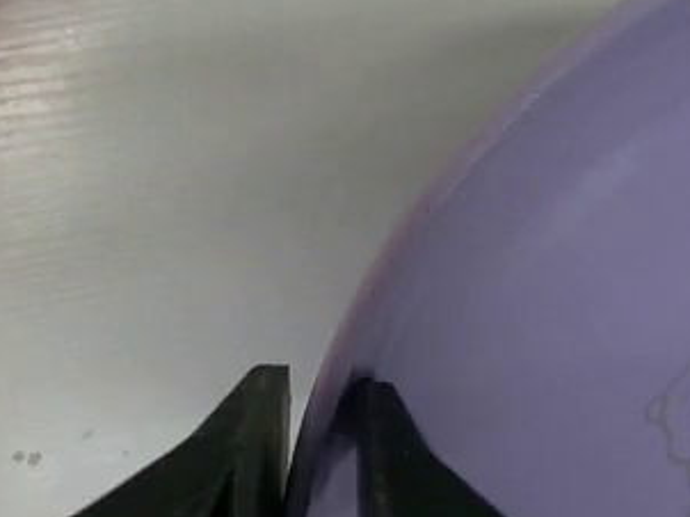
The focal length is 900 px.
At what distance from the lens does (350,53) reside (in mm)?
304

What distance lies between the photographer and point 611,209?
153 millimetres

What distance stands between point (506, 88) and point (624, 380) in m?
0.172

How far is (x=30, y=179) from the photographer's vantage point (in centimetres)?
28.5

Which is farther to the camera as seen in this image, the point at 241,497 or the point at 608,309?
the point at 608,309

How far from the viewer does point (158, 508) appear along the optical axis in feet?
0.285

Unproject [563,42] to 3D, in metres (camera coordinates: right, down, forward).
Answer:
(0.078, -0.077, 0.323)

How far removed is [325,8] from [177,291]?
106 millimetres

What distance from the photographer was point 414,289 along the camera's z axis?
0.142 meters

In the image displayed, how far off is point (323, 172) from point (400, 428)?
0.202 metres

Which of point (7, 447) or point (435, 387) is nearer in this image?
point (435, 387)

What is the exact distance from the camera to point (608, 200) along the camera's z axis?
15.2 cm

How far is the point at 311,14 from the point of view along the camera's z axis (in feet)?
0.981

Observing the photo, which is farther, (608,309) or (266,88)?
(266,88)

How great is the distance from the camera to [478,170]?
13.6 cm

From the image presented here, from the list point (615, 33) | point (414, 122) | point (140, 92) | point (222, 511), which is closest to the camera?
point (222, 511)

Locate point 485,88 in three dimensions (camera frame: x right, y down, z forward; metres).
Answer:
(0.050, -0.060, 0.319)

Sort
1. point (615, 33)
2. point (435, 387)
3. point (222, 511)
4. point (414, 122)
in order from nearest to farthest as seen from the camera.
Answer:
point (222, 511), point (615, 33), point (435, 387), point (414, 122)

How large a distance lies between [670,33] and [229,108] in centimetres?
18.3

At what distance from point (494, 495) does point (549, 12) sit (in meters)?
0.205

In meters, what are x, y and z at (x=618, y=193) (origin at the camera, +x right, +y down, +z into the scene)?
(0.046, -0.011, 0.152)

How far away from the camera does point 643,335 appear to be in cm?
16.7

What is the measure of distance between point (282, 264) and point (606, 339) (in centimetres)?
16.2
